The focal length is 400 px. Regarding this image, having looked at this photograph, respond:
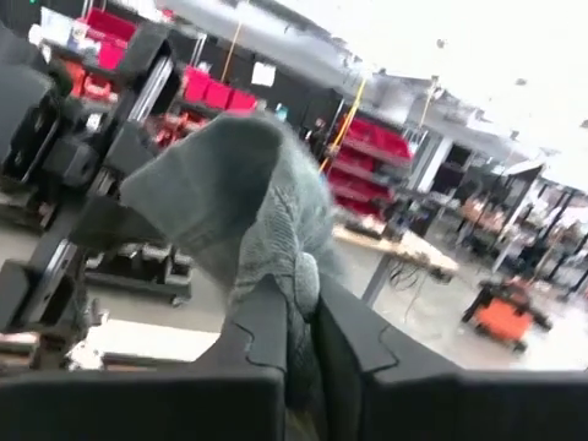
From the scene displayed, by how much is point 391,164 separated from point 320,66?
65.68 inches

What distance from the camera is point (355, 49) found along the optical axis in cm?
555.0

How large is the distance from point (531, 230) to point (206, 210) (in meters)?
6.893

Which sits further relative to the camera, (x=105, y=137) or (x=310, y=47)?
(x=310, y=47)

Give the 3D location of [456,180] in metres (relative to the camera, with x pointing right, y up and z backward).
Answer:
(2.361, 0.584, -6.058)

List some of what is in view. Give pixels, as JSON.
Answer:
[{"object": "grey knit", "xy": [255, 195]}]

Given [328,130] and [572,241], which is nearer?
[328,130]

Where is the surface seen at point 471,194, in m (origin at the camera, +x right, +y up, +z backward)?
(2.592, 0.389, -6.110)

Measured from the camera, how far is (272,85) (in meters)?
5.150

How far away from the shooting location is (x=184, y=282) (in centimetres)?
253.8

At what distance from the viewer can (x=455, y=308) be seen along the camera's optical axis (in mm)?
4579

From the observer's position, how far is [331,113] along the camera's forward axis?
17.820 ft

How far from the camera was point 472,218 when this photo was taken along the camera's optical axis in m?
6.190

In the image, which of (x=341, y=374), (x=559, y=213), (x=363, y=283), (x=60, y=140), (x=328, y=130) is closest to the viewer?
(x=341, y=374)

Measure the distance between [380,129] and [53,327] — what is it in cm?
580.0

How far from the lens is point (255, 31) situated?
16.450 ft

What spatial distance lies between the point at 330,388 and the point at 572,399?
4.9 centimetres

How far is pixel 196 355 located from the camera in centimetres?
83.0
